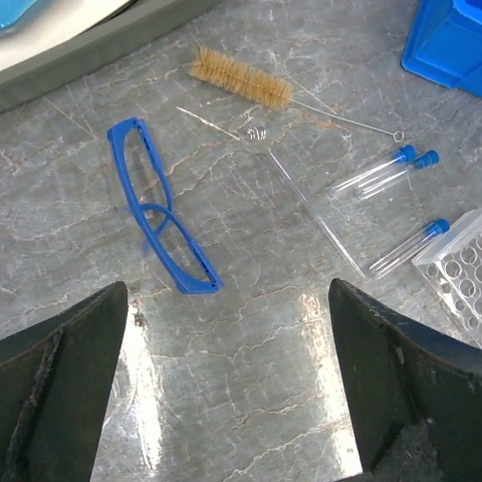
Which is closer to the gripper's fingertips, the blue bin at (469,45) or the tan brush?
Answer: The tan brush.
